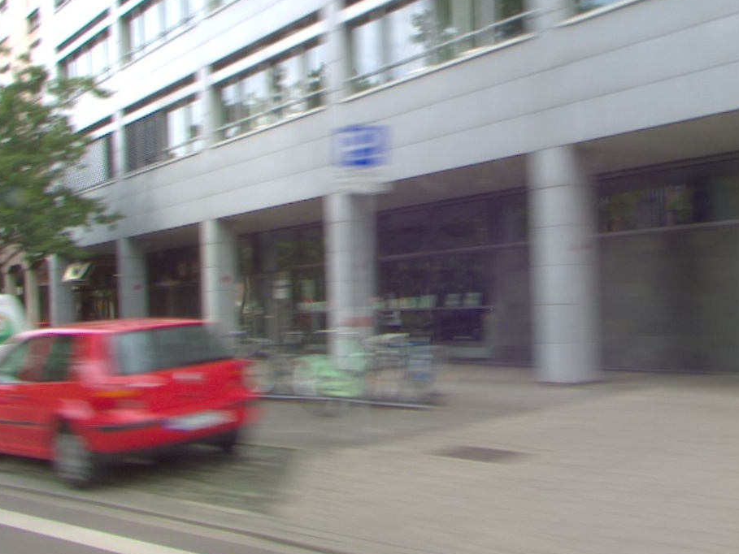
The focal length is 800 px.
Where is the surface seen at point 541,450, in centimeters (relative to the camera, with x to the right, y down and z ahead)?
(166, 162, 755)

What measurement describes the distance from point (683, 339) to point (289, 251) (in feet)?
57.9

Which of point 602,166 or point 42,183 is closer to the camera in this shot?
point 602,166

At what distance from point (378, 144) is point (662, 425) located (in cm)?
421

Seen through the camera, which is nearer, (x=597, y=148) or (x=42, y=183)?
(x=597, y=148)

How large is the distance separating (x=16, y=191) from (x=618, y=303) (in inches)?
723

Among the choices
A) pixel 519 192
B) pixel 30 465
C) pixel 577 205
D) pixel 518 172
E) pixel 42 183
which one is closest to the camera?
pixel 30 465

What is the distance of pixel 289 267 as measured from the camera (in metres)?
28.7

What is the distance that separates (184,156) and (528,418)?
1679 centimetres

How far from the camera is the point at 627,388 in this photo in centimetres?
1159

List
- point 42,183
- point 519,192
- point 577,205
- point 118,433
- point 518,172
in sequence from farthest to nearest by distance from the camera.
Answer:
point 42,183 → point 519,192 → point 518,172 → point 577,205 → point 118,433

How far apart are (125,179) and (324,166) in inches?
444

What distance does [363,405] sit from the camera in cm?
1139

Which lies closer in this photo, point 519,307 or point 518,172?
point 518,172

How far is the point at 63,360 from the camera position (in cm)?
817

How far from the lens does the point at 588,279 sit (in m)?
12.4

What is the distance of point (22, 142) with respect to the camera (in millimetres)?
22988

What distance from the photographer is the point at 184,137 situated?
2501 centimetres

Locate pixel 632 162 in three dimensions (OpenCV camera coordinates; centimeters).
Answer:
(461, -195, 1356)

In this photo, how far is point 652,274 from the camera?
542 inches

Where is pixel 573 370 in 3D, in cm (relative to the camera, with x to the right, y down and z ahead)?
(318, 140, 1212)

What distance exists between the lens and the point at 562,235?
12.2 metres

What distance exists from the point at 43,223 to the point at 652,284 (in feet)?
49.7
